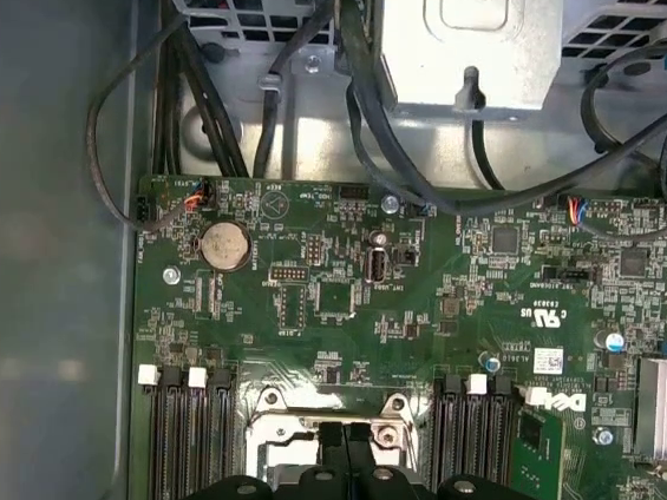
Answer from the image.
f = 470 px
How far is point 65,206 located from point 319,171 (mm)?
110 mm
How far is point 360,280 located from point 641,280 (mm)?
126 mm
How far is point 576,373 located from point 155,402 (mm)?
187 mm
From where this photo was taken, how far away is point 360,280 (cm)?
20.7 cm
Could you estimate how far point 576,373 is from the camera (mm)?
210 mm
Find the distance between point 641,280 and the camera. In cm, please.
21.1 cm
